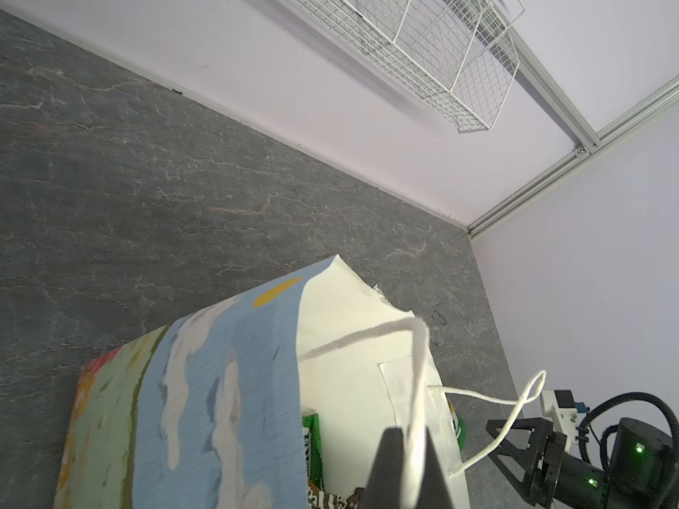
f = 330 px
Question: Estimate the camera's range to the spot at pixel 617,27. Use cm.
Answer: Around 52.1 centimetres.

Question: Guess how far the spot at pixel 249,129 is from the lens. Use cm.
Answer: The spot at pixel 249,129 sits about 63.2 centimetres away.

Question: At what distance from the camera does the spot at pixel 529,74 appear? Use cm.
Answer: Looks like 56.9 centimetres.

Question: Compute the depth of the spot at pixel 331,243 in camera coordinates. Use cm.
Answer: I'd estimate 61.6 centimetres.

